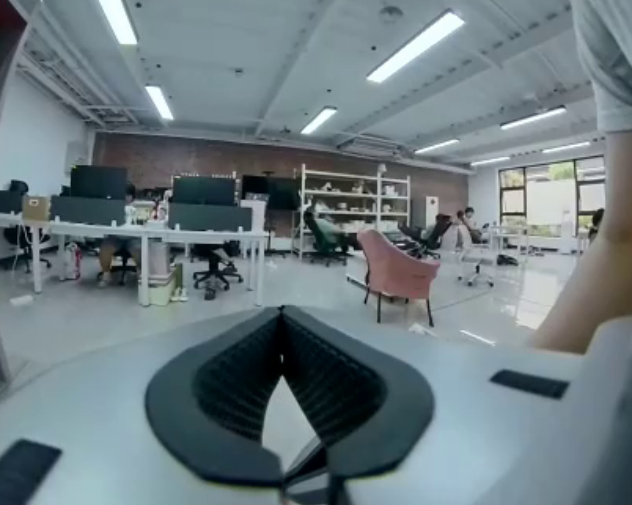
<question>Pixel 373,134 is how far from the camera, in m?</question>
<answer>~4.809 m</answer>
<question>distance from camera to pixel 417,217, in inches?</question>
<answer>~228.4 in</answer>
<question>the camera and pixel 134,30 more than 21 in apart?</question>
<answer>Yes</answer>
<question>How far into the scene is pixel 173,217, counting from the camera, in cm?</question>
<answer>~195.8 cm</answer>
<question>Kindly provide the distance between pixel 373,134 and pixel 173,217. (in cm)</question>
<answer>~453.5 cm</answer>
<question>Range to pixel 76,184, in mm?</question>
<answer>~1538 mm</answer>
